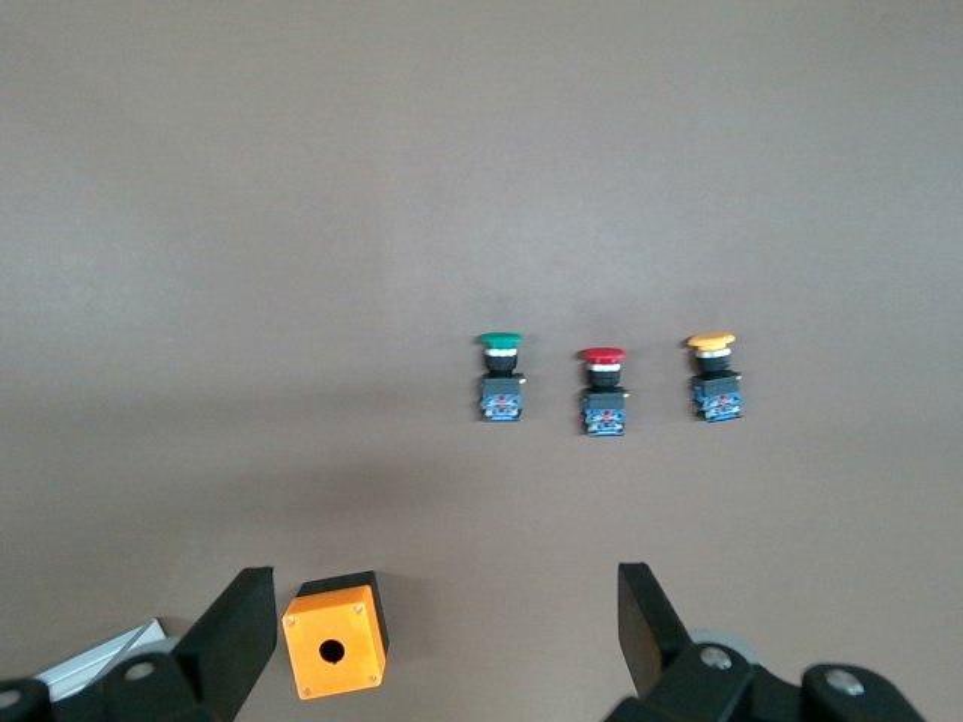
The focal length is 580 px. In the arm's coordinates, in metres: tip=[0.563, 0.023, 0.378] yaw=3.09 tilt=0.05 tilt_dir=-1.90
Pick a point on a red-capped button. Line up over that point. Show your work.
Red-capped button: pixel (599, 354)
Going straight down, the gripper lands at: (463, 401)
Error right in the image ~ 0.122 m
Error up in the image ~ 0.043 m
Image right, in the arm's axes = (cos(yaw), sin(yaw)) = (cos(3.09), sin(3.09)) = (-0.999, 0.052)
Image up, in the arm's axes = (-sin(yaw), cos(yaw)) = (-0.052, -0.999)
Move = error right * image right + error up * image up = 0.122 * (-0.999, 0.052) + 0.043 * (-0.052, -0.999) = (-0.124, -0.037) m
Goal = tip + move = (0.563, 0.023) + (-0.124, -0.037) = (0.439, -0.014) m
Distance to move = sqrt((-0.124)**2 + (-0.037)**2) = 0.129 m
Lined up already (within 0.02 m)? 0.129 >= 0.02, so no
